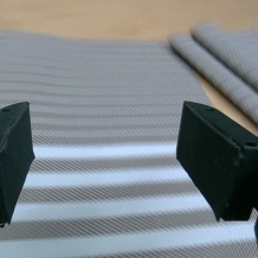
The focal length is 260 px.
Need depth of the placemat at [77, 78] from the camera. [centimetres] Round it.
28 cm.

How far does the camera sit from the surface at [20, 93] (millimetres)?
249 mm.

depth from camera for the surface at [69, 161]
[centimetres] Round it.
21 cm.

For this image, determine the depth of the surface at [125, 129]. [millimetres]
249 mm.

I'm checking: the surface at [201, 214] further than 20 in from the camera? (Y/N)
N.

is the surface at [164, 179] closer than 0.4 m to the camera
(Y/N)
Y.

